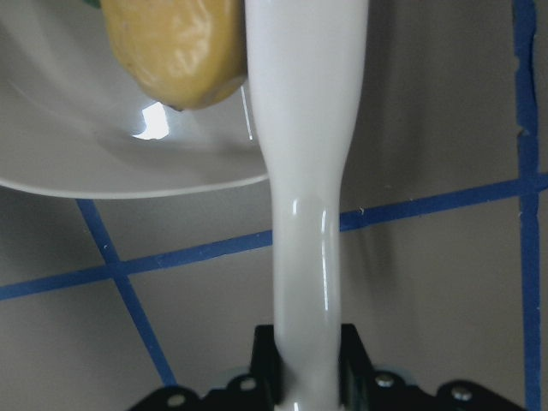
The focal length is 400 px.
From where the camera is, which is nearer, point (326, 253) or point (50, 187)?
point (326, 253)

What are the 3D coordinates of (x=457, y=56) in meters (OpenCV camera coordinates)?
(0.084, -0.069, 0.185)

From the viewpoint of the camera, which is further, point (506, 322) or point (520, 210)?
point (506, 322)

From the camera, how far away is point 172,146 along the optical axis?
0.690 ft

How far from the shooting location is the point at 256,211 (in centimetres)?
22.3

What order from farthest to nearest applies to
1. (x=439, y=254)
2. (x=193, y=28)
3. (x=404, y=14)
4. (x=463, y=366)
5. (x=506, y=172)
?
(x=463, y=366) > (x=439, y=254) > (x=506, y=172) > (x=404, y=14) > (x=193, y=28)

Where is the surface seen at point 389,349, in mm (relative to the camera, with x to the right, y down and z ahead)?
(71, 95, 256)

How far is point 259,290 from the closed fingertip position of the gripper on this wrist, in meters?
0.088

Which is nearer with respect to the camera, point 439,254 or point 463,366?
point 439,254

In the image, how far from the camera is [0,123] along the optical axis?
19.3cm

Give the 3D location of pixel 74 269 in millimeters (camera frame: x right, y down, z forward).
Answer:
(-129, 42, 249)

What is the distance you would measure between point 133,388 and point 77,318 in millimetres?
69

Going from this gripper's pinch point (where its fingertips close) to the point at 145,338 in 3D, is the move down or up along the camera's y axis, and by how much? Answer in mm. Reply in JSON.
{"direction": "down", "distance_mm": 32}

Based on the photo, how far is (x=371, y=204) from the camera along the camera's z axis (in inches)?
8.56

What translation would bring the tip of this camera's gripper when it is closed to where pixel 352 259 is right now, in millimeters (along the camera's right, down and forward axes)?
(32, -27, 72)

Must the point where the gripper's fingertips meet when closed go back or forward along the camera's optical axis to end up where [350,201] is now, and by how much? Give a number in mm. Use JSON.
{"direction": "forward", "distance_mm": 58}

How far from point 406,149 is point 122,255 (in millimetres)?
176

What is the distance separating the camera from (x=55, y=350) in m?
0.279

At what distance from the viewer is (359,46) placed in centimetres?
13.1

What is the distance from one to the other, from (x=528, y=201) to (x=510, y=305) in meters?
0.067

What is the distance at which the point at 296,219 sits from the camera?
0.134 m

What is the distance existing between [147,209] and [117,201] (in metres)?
0.017

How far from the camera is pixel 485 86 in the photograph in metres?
0.190

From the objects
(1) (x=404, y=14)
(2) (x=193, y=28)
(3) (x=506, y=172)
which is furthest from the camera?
(3) (x=506, y=172)

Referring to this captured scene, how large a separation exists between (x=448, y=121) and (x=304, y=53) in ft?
0.345

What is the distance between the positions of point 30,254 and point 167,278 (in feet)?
0.285

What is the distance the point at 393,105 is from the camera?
19.6 cm
